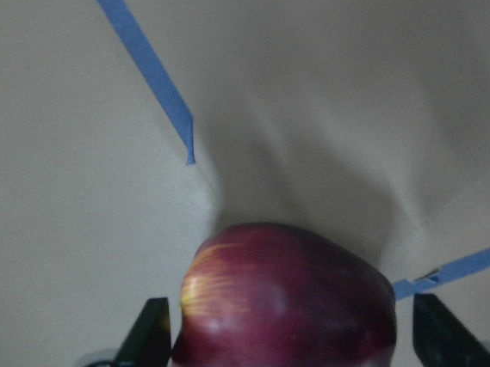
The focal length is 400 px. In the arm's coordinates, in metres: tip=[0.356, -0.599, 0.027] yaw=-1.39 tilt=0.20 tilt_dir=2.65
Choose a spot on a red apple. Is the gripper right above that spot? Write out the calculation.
Red apple: pixel (276, 296)
Going straight down, the gripper lands at: (288, 304)
Offset right in the picture ≈ -0.002 m
Offset up in the picture ≈ 0.020 m
Picture right, in the arm's axes = (cos(yaw), sin(yaw)) = (cos(-1.39), sin(-1.39)) = (0.180, -0.984)
Picture up, in the arm's axes = (-sin(yaw), cos(yaw)) = (0.984, 0.180)
Move = offset right * picture right + offset up * picture up = -0.002 * (0.180, -0.984) + 0.020 * (0.984, 0.180) = (0.019, 0.006) m
Target = tip + move = (0.356, -0.599) + (0.019, 0.006) = (0.375, -0.593) m
Distance to move = sqrt(0.019^2 + 0.006^2) = 0.01992 m
Lined up (within 0.02 m)? 0.01992 < 0.02, so yes
